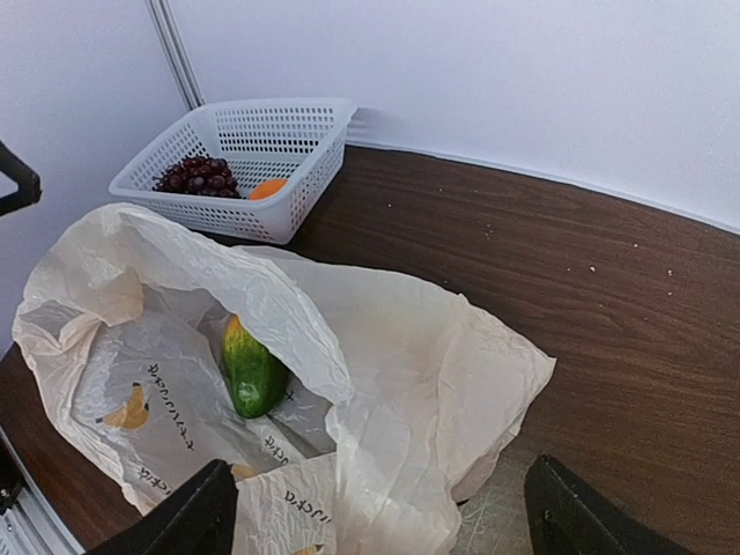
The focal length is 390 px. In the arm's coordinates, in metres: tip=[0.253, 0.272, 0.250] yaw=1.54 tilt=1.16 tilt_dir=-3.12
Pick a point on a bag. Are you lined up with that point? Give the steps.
Bag: pixel (428, 348)
Going straight down, the gripper lands at: (423, 539)
Error right in the image ≈ 0.016 m
Error up in the image ≈ 0.120 m
Image right, in the arm's axes = (cos(yaw), sin(yaw)) = (cos(1.54), sin(1.54)) = (0.031, 1.000)
Image up, in the arm's axes = (-sin(yaw), cos(yaw)) = (-1.000, 0.031)
Move = error right × image right + error up × image up = 0.016 × (0.031, 1.000) + 0.120 × (-1.000, 0.031) = (-0.120, 0.020) m
Goal = tip + move = (0.253, 0.272) + (-0.120, 0.020) = (0.133, 0.292) m
Distance to move = √((-0.120)² + 0.020²) = 0.122 m
Lined up (within 0.02 m)? 0.122 ≥ 0.02, so no
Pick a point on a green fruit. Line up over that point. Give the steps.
Green fruit: pixel (251, 372)
Going straight down, the gripper lands at: (423, 539)
Error right in the image ≈ -0.143 m
Error up in the image ≈ 0.141 m
Image right, in the arm's axes = (cos(yaw), sin(yaw)) = (cos(1.54), sin(1.54)) = (0.031, 1.000)
Image up, in the arm's axes = (-sin(yaw), cos(yaw)) = (-1.000, 0.031)
Move = error right × image right + error up × image up = -0.143 × (0.031, 1.000) + 0.141 × (-1.000, 0.031) = (-0.145, -0.139) m
Goal = tip + move = (0.253, 0.272) + (-0.145, -0.139) = (0.108, 0.133) m
Distance to move = √((-0.145)² + (-0.139)²) = 0.201 m
Lined up before the move (within 0.02 m)? 0.201 ≥ 0.02, so no
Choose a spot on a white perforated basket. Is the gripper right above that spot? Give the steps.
White perforated basket: pixel (303, 185)
Going straight down, the gripper lands at: (423, 539)
Error right in the image ≈ -0.111 m
Error up in the image ≈ 0.374 m
Image right, in the arm's axes = (cos(yaw), sin(yaw)) = (cos(1.54), sin(1.54)) = (0.031, 1.000)
Image up, in the arm's axes = (-sin(yaw), cos(yaw)) = (-1.000, 0.031)
Move = error right × image right + error up × image up = -0.111 × (0.031, 1.000) + 0.374 × (-1.000, 0.031) = (-0.377, -0.099) m
Goal = tip + move = (0.253, 0.272) + (-0.377, -0.099) = (-0.124, 0.173) m
Distance to move = √((-0.377)² + (-0.099)²) = 0.390 m
Lined up (within 0.02 m)? 0.390 ≥ 0.02, so no
